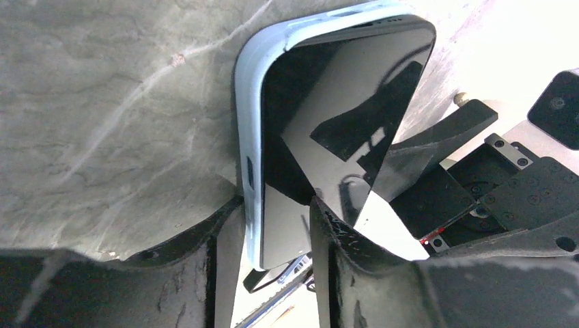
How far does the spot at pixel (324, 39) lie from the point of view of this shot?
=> It's about 8.9 centimetres away.
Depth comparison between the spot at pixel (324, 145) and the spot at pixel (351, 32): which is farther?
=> The spot at pixel (324, 145) is deeper.
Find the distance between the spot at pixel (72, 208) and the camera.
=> The depth is 7.9 centimetres.
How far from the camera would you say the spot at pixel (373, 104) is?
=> Its depth is about 12.4 centimetres.
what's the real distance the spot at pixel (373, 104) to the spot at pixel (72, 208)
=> It comes to 11.1 centimetres.
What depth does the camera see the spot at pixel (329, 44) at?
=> Looks like 9.0 centimetres.
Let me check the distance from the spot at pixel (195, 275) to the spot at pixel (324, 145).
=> Around 7.5 centimetres.
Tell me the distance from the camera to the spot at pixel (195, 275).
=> That's 7.0 centimetres.
